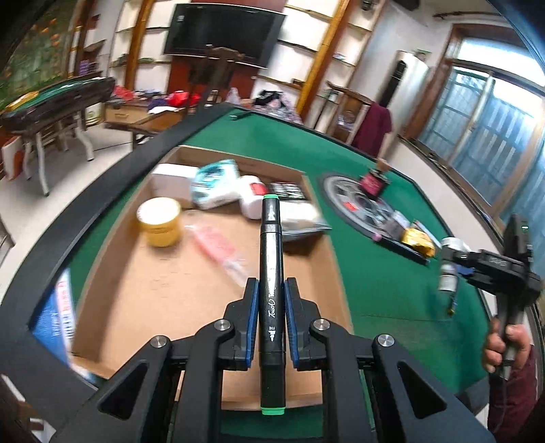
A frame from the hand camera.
Question: Where along the depth axis is point <158, 100>, counting from the camera? Give it in metres. Format: JSON
Answer: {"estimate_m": 1.71}

Question: which of point <399, 253> and point <249, 81> does the camera see from farther away
Format: JSON
Answer: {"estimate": "point <249, 81>"}

Question: In three-dimensional space, how far apart are point <119, 156> and point <249, 81>? Give it in metres. Format: JSON
Answer: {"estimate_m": 1.55}

Question: Depth to point <363, 80>, please. Give it in metres. Format: JSON
Answer: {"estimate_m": 1.64}

Question: I'd like to know the distance between point <399, 253> and point <97, 270>. Give it in metres. Format: JSON
Answer: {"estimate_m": 0.42}

Question: Depth of point <421, 113> from the viewer? Give it in metres. Format: JSON
Answer: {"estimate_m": 1.50}

